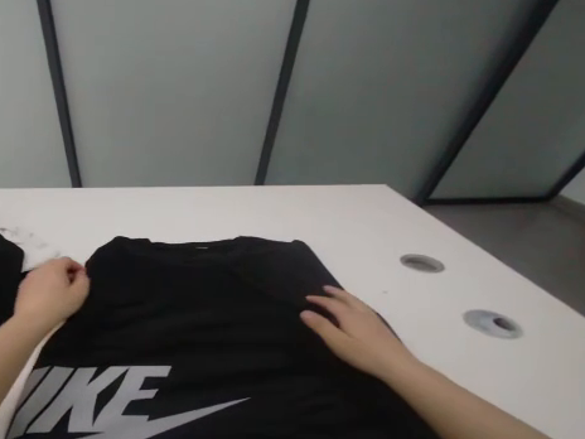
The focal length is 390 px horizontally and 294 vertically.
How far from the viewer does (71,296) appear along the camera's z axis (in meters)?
0.387

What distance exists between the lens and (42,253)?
22.86 inches

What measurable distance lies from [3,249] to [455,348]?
67.2 cm

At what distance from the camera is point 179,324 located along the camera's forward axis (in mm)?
463

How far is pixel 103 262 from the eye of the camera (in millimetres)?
568

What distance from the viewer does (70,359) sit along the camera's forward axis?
14.92 inches

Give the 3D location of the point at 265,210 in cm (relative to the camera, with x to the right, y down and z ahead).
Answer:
(-6.1, -2.4, 88.9)

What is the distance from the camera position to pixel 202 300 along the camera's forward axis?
1.699ft

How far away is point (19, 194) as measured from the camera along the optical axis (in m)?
0.774

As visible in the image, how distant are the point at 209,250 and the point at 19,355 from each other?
0.417 m

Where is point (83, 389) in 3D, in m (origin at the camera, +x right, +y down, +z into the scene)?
(-0.213, 0.239, 0.346)

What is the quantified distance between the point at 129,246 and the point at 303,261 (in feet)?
0.973

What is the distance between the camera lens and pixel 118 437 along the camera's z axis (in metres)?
0.301

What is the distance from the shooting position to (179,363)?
0.411 meters

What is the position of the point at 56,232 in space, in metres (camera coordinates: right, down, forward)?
(-0.432, 0.023, 0.653)
